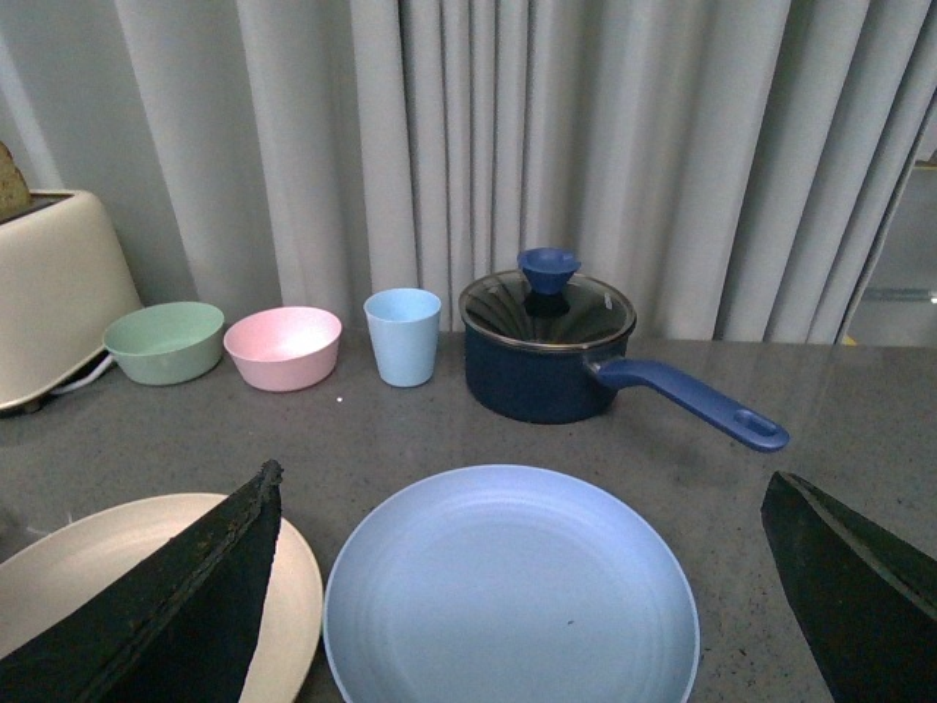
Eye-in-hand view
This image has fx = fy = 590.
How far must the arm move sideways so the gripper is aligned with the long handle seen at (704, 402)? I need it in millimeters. right 158
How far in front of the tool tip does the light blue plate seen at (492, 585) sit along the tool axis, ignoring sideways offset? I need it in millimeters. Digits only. 182
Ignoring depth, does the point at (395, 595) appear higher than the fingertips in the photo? no
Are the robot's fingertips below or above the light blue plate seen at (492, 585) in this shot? above
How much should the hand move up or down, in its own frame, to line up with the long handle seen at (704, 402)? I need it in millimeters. down 162
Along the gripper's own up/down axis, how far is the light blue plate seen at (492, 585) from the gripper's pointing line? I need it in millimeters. down 252
